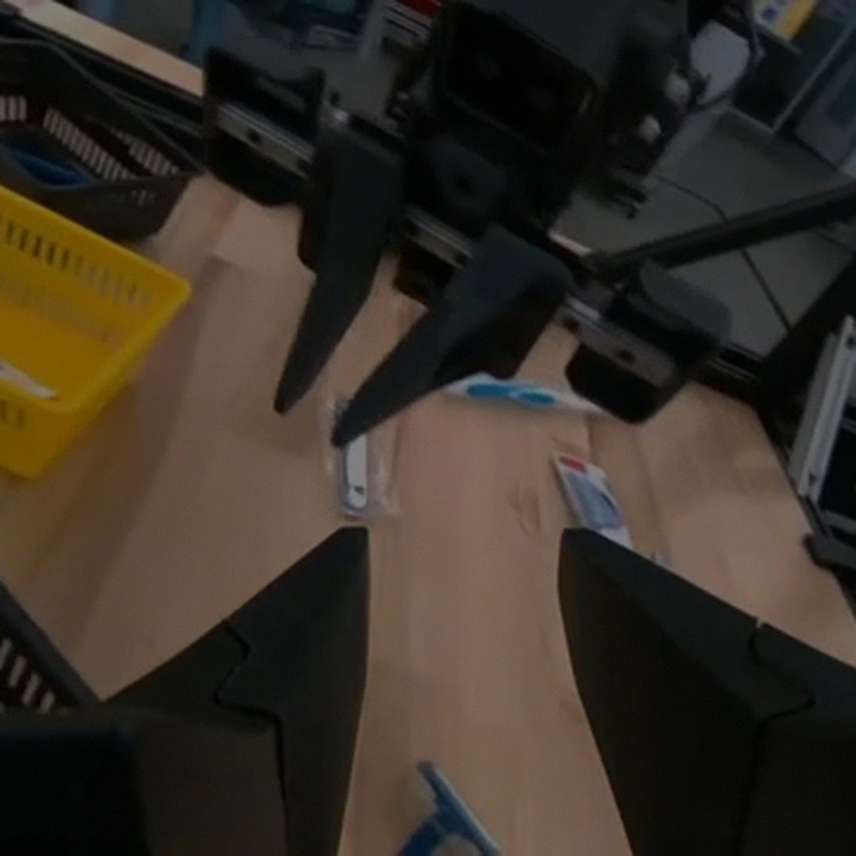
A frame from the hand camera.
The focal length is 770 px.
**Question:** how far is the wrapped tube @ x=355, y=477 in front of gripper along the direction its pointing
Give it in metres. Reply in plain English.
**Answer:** Roughly 0.270 metres.

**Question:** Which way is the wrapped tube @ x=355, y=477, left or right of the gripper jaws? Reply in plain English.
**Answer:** From what I can see, left.

